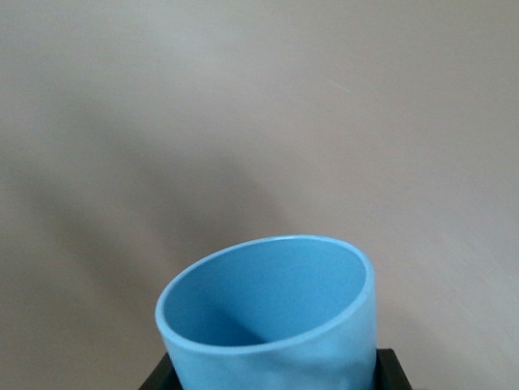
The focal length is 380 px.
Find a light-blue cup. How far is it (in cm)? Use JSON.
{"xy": [267, 323], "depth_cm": 18.7}
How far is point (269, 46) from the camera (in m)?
0.319
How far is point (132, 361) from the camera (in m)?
0.342
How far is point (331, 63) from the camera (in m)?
0.313
